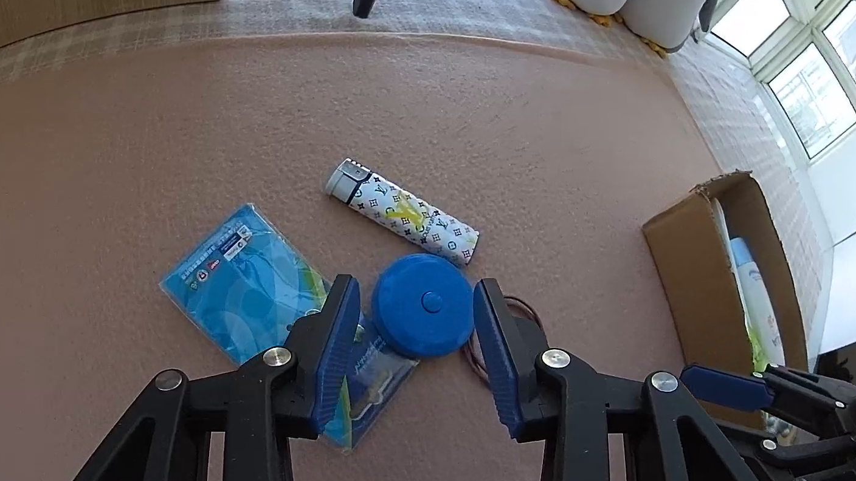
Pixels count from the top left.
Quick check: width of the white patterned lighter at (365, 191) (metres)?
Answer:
I'd estimate 0.021m.
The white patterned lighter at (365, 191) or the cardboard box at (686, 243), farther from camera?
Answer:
the cardboard box
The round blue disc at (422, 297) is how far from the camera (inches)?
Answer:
It's 6.4in away.
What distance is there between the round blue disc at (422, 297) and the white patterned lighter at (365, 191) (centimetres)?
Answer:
Estimated: 6.0cm.
